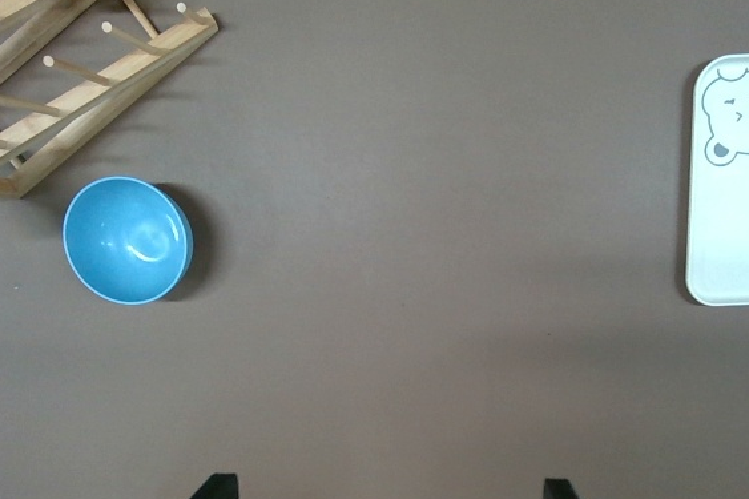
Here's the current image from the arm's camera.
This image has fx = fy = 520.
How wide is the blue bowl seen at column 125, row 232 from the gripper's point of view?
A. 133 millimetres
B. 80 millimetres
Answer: A
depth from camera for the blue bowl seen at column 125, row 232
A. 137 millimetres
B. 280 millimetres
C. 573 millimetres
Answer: C
